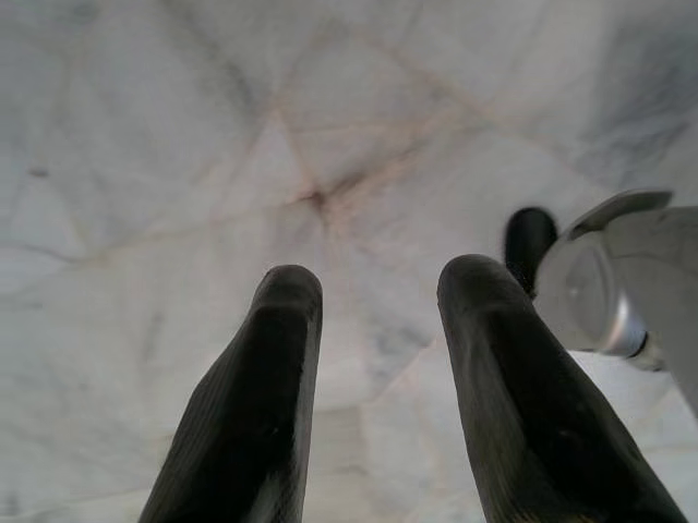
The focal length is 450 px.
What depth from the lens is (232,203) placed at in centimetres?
65.5

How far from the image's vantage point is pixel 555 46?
0.561 metres

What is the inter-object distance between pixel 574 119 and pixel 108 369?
0.827 m

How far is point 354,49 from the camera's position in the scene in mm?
600

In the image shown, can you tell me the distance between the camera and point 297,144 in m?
0.629

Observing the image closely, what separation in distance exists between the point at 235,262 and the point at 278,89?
25.6 cm

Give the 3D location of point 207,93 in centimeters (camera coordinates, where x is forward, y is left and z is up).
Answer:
(64.2, 20.9, 24.4)

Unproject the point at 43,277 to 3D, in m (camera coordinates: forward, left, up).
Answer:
(0.781, 0.544, -0.027)

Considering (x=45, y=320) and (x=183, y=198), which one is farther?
(x=45, y=320)

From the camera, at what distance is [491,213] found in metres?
0.599

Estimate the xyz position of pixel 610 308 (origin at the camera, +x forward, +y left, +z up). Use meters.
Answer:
(0.240, -0.140, -0.026)

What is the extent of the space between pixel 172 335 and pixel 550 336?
2.390ft

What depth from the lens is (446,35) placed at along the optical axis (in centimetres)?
57.9

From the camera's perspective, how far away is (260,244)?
0.657 meters

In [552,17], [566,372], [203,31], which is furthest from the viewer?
[203,31]

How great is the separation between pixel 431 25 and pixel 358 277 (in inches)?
13.81

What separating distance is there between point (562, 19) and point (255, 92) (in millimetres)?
412

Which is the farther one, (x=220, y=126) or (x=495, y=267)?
(x=220, y=126)

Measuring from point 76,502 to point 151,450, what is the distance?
0.661ft

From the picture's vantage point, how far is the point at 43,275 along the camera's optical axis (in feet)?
2.559

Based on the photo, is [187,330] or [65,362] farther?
[65,362]

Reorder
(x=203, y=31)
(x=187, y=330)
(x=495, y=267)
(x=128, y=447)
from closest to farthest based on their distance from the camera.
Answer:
(x=495, y=267) < (x=203, y=31) < (x=187, y=330) < (x=128, y=447)

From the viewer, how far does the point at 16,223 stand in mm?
780
